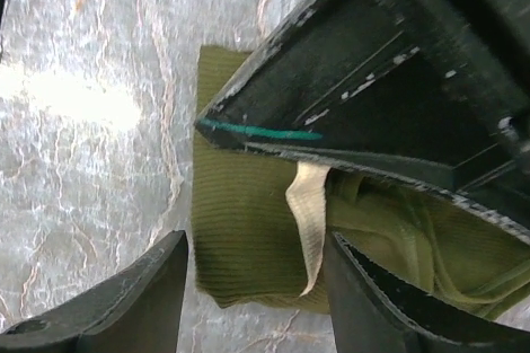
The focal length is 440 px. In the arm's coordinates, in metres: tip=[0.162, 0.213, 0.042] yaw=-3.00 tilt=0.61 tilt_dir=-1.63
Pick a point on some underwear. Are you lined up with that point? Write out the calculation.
Underwear: pixel (235, 192)
Where the gripper would land if it went straight down: (251, 233)
Gap right in the picture ≈ -0.005 m
Gap up in the picture ≈ 0.014 m
Picture right, in the arm's axes = (cos(yaw), sin(yaw)) = (cos(-3.00), sin(-3.00)) = (-0.990, -0.141)
Picture up, in the arm's axes = (-sin(yaw), cos(yaw)) = (0.141, -0.990)
Move = gap right × picture right + gap up × picture up = -0.005 × (-0.990, -0.141) + 0.014 × (0.141, -0.990) = (0.007, -0.013) m
Target = tip + move = (0.162, 0.213) + (0.007, -0.013) = (0.169, 0.200) m
Length of the move = √(0.007² + (-0.013)²) = 0.015 m
Lined up (within 0.02 m)? 0.015 < 0.02, so yes
